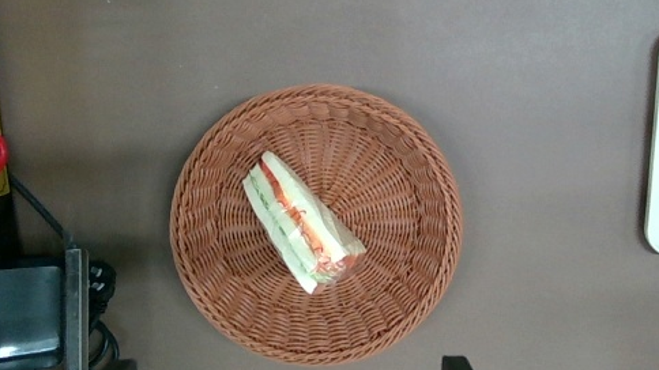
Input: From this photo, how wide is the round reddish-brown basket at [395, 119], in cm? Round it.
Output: 29 centimetres.
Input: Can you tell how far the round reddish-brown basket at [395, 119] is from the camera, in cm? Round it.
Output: 52 centimetres.
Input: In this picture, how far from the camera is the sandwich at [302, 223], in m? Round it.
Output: 0.49 metres.
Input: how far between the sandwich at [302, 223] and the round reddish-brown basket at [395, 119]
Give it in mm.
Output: 135 millimetres.
